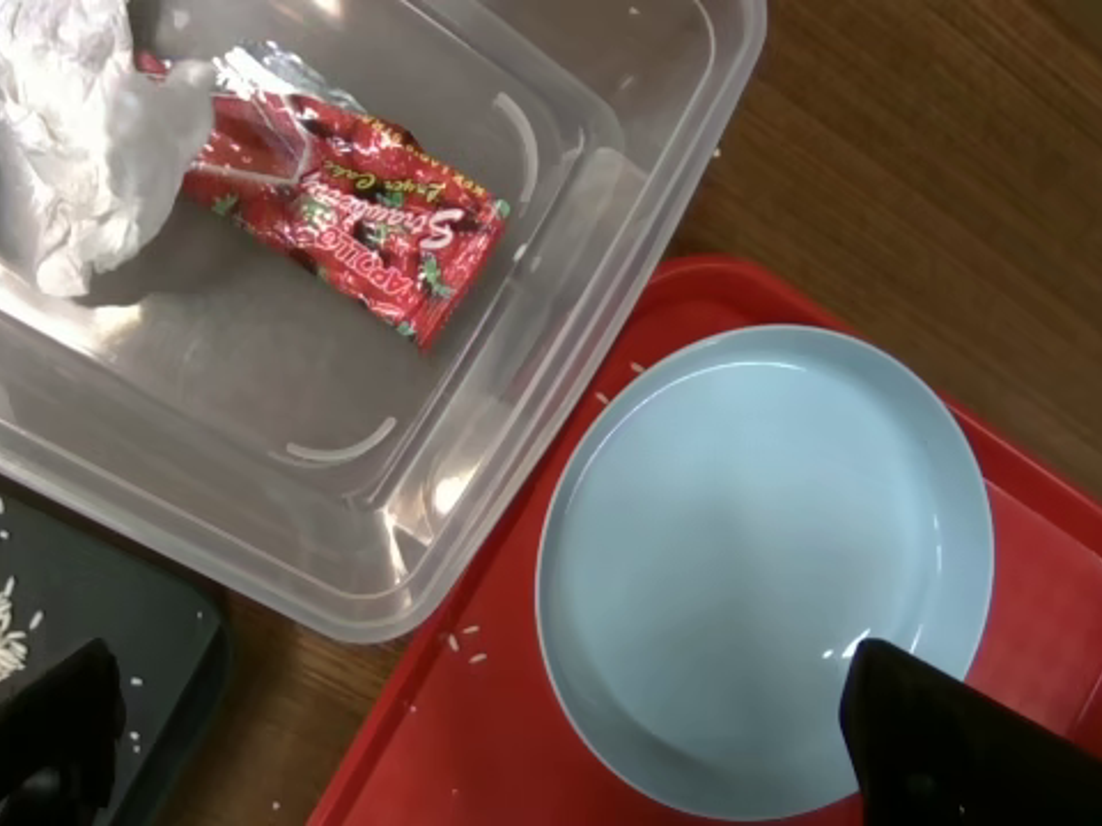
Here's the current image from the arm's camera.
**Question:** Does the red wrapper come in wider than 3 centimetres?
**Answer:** Yes

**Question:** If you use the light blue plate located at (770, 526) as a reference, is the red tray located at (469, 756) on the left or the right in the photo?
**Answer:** Left

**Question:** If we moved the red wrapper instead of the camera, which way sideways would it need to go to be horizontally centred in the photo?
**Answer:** Right

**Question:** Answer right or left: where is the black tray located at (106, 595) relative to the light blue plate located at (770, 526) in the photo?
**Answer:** Left

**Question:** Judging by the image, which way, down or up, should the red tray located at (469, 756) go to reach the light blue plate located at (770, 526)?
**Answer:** Up

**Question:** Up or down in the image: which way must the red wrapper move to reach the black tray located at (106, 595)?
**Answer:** Down

